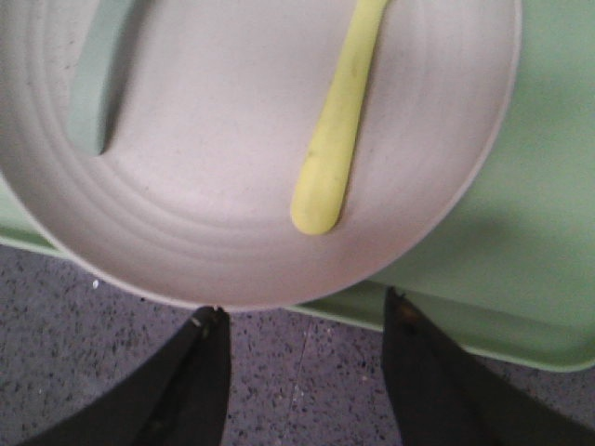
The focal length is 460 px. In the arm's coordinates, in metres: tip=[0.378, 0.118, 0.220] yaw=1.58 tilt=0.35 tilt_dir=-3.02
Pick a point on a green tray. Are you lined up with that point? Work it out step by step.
Green tray: pixel (503, 276)
Where the gripper would land: (312, 288)
Error right in the image ≈ 0.088 m
Error up in the image ≈ -0.001 m
Image right, in the arm's axes = (cos(yaw), sin(yaw)) = (cos(1.58), sin(1.58)) = (-0.009, 1.000)
Image up, in the arm's axes = (-sin(yaw), cos(yaw)) = (-1.000, -0.009)
Move = error right * image right + error up * image up = 0.088 * (-0.009, 1.000) + (-0.001) * (-1.000, -0.009) = (0.000, 0.088) m
Goal = tip + move = (0.378, 0.118) + (0.000, 0.088) = (0.378, 0.206) m
Distance to move = sqrt(0.000^2 + 0.088^2) = 0.088 m
Lined up (within 0.02 m)? 0.088 >= 0.02, so no
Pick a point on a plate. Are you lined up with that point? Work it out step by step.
Plate: pixel (177, 216)
Where the gripper would land: (312, 288)
Error right in the image ≈ -0.064 m
Error up in the image ≈ 0.032 m
Image right, in the arm's axes = (cos(yaw), sin(yaw)) = (cos(1.58), sin(1.58)) = (-0.009, 1.000)
Image up, in the arm's axes = (-sin(yaw), cos(yaw)) = (-1.000, -0.009)
Move = error right * image right + error up * image up = -0.064 * (-0.009, 1.000) + 0.032 * (-1.000, -0.009) = (-0.031, -0.064) m
Goal = tip + move = (0.378, 0.118) + (-0.031, -0.064) = (0.347, 0.054) m
Distance to move = sqrt((-0.031)^2 + (-0.064)^2) = 0.071 m
Lined up (within 0.02 m)? 0.071 >= 0.02, so no
